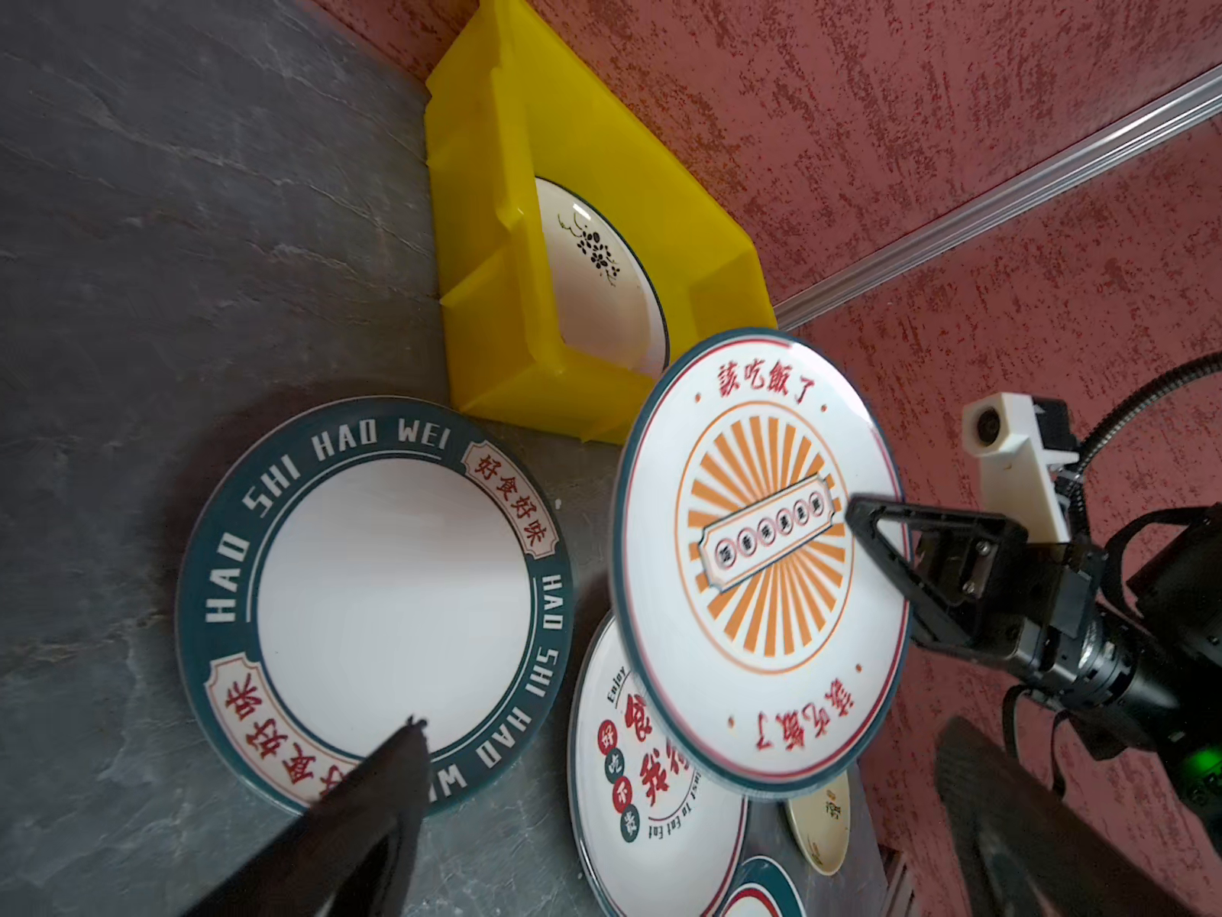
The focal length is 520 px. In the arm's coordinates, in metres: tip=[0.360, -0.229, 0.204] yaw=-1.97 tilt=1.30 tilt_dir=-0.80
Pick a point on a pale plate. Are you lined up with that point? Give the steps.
Pale plate: at (762, 616)
Where the gripper would land if lowered straight down: (271, 795)
Gap right in the image ≈ 0.110 m
Gap up in the image ≈ 0.061 m
Image right, in the arm's axes = (cos(yaw), sin(yaw)) = (cos(-1.97), sin(-1.97)) = (-0.389, -0.921)
Image up, in the arm's axes = (-sin(yaw), cos(yaw)) = (0.921, -0.389)
Move = gap right * image right + gap up * image up = 0.110 * (-0.389, -0.921) + 0.061 * (0.921, -0.389) = (0.013, -0.125) m
Target = tip + move = (0.360, -0.229) + (0.013, -0.125) = (0.373, -0.354) m
Distance to move = sqrt(0.013^2 + (-0.125)^2) = 0.126 m
Lined up (within 0.02 m)? 0.126 >= 0.02, so no
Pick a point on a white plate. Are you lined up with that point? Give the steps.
White plate: at (609, 316)
Where the gripper would land if lowered straight down: (271, 795)
Gap right in the image ≈ 0.109 m
Gap up in the image ≈ 0.321 m
Image right, in the arm's axes = (cos(yaw), sin(yaw)) = (cos(-1.97), sin(-1.97)) = (-0.389, -0.921)
Image up, in the arm's axes = (-sin(yaw), cos(yaw)) = (0.921, -0.389)
Move = gap right * image right + gap up * image up = 0.109 * (-0.389, -0.921) + 0.321 * (0.921, -0.389) = (0.253, -0.225) m
Target = tip + move = (0.360, -0.229) + (0.253, -0.225) = (0.613, -0.454) m
Distance to move = sqrt(0.253^2 + (-0.225)^2) = 0.339 m
Lined up (within 0.02 m)? 0.339 >= 0.02, so no
